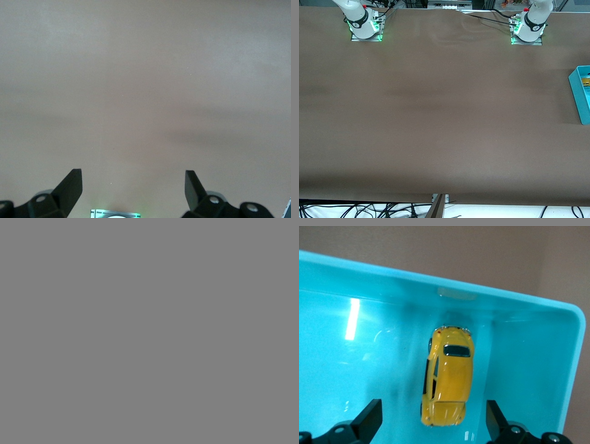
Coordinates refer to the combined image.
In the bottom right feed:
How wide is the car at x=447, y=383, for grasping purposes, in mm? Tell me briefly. About 44 millimeters.
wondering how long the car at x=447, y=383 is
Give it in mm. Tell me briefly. Looks like 92 millimeters.
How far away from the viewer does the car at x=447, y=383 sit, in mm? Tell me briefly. Estimated at 150 millimeters.
